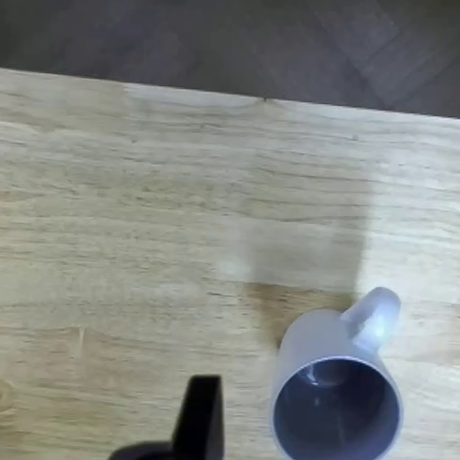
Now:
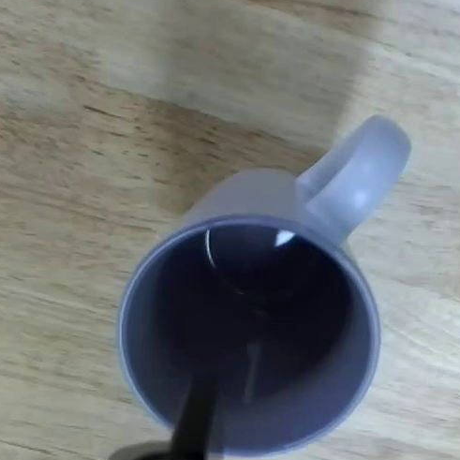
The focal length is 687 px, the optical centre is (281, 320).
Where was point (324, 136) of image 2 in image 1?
[349, 285]
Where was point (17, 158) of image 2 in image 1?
[172, 328]
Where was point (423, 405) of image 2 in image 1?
[441, 434]
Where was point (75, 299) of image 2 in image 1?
hidden
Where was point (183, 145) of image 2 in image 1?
[268, 304]
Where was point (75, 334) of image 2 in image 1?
hidden
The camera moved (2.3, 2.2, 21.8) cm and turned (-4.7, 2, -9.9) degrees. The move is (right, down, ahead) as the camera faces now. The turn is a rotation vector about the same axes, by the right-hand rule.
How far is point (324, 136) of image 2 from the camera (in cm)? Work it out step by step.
Same point in image 1: (349, 285)
Lens distortion: small
Without the rotation = (349, 285) rotated by (4.7, -2, 9.9) degrees = (335, 239)
Shift in y = 239 - 136 = 103 px
Pixels from centre = 239 - 320 = -81 px
Depth = (focal length · move down - pixels from centre · move ahead) / shift = (687 · 2.2 - (-81) · 21.8) / 103 = (1511.4 - (-1765.8)) / 103 = 3277.2 / 103 = 31.8 cm
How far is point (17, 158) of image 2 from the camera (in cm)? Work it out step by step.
Same point in image 1: (172, 328)
Lens distortion: small
Without the rotation = (172, 328) rotated by (4.7, -2, 9.9) degrees = (152, 251)
Shift in x = 152 - 17 = 135 px
Pixels from centre = 152 - 281 = -129 px
Depth = (focal length · move right - pixels from centre · move ahead) / shift = (687 · 2.3 - (-129) · 21.8) / 135 = (1580.1 - (-2812.2)) / 135 = 4392.3 / 135 = 32.5 cm
